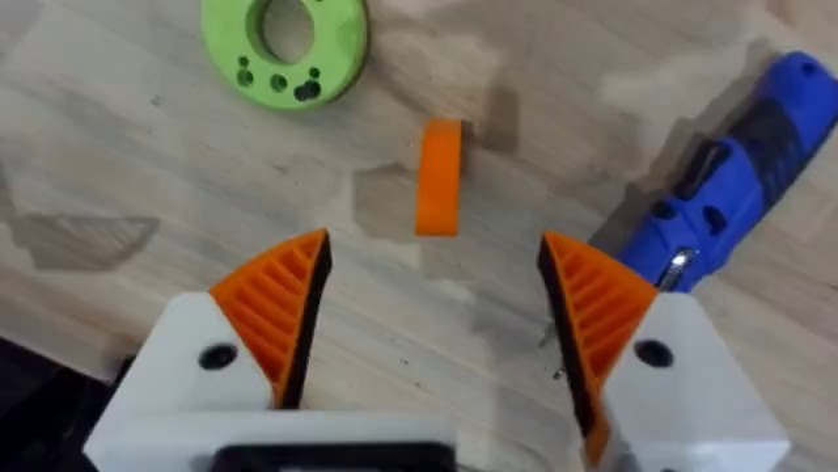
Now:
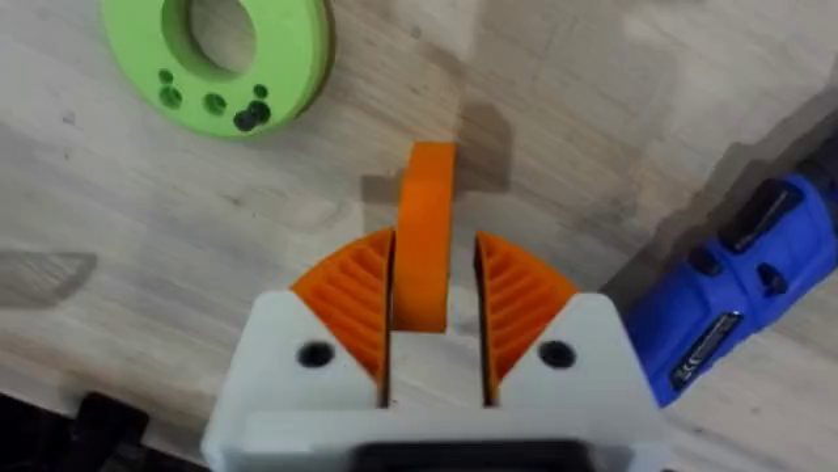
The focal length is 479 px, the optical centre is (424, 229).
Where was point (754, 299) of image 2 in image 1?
[703, 237]
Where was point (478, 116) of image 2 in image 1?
[479, 97]
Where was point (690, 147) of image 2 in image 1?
[646, 122]
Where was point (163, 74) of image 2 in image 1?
[241, 59]
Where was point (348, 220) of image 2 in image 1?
[374, 187]
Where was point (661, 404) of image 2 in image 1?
hidden
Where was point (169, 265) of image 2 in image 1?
[220, 229]
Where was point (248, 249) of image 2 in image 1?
[288, 214]
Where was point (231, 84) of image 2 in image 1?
[292, 67]
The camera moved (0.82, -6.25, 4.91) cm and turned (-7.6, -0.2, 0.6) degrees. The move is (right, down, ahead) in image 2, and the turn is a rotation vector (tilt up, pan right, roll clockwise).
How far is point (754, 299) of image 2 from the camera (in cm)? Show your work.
Match in image 1: (703, 237)
Lens distortion: small
Corrected for the turn = (703, 237) rotated by (7.6, 0.2, -0.6) degrees = (707, 170)
Shift in y = 170 - 299 = -129 px
Pixels from centre = 170 - 229 = -59 px
Depth = (focal length * move down - pixels from centre * move ahead) / shift = (479 * (-6.25) - (-59) * 4.91) / (-129) = (-2993.75 - (-289.69)) / (-129) = -2704.06 / (-129) = 21.0 cm
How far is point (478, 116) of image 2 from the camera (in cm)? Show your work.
Match in image 1: (479, 97)
Lens distortion: small
Corrected for the turn = (479, 97) rotated by (7.6, 0.2, -0.6) degrees = (482, 25)
Shift in y = 25 - 116 = -91 px
Pixels from centre = 25 - 229 = -204 px
Depth = (focal length * move down - pixels from centre * move ahead) / shift = (479 * (-6.25) - (-204) * 4.91) / (-91) = (-2993.75 - (-1001.64)) / (-91) = -1992.11 / (-91) = 21.9 cm
